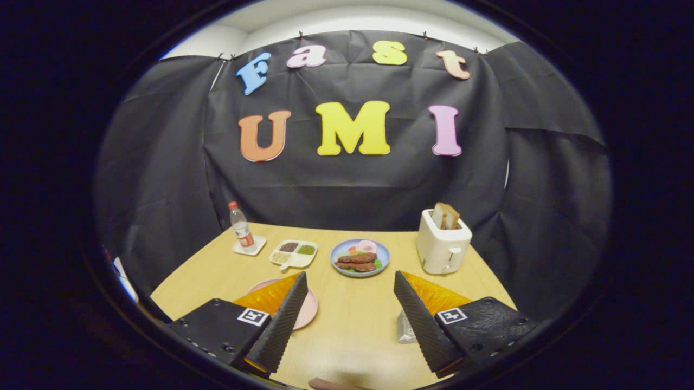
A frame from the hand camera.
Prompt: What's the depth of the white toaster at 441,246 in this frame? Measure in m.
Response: About 0.423 meters

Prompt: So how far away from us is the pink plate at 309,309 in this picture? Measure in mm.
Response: About 351 millimeters

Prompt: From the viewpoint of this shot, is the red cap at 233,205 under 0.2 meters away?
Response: No

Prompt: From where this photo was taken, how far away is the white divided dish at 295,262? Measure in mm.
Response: About 548 millimeters

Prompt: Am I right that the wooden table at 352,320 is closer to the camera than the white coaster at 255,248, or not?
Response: Yes

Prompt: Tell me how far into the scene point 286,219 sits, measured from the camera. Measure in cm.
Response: About 92.2 centimeters

